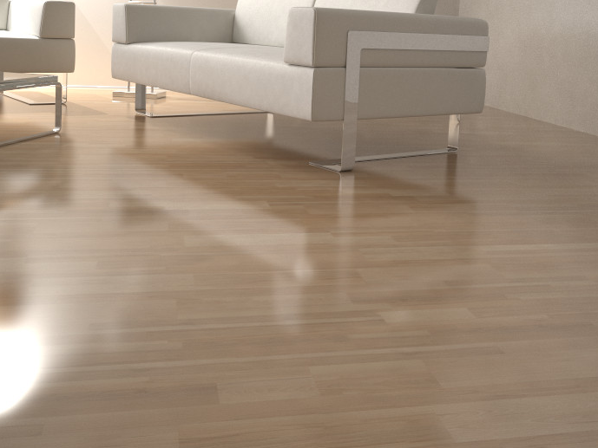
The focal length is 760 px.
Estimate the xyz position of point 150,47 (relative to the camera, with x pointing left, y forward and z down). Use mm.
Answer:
(705, 3558, -833)

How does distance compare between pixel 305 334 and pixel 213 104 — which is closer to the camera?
pixel 305 334

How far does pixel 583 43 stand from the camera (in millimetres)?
3991

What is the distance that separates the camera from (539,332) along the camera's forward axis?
137cm

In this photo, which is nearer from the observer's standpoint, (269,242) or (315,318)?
(315,318)

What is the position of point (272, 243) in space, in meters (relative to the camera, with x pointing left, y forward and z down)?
(0.06, 1.84, 0.04)

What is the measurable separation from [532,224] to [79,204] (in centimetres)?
124

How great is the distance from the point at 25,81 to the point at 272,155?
40.4 inches

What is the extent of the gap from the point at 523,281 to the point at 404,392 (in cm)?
59

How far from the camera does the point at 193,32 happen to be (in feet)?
13.0

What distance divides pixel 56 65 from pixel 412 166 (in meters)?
2.25

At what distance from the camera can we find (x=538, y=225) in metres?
2.08

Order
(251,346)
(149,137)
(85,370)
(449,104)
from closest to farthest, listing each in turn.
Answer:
(85,370) → (251,346) → (449,104) → (149,137)

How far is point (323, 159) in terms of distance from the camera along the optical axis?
2.93 m

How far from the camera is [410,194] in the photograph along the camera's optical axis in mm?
2401

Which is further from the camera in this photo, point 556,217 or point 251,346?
point 556,217

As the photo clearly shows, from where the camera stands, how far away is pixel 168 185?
241cm

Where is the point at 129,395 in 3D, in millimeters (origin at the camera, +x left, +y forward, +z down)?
(231, 1120, 231)

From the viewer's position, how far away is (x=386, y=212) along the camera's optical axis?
216cm

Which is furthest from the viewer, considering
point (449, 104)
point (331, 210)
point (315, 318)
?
point (449, 104)

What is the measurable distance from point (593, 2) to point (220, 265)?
3.08 metres

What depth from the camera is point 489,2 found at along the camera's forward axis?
16.8 feet

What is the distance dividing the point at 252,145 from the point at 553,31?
2.17 meters
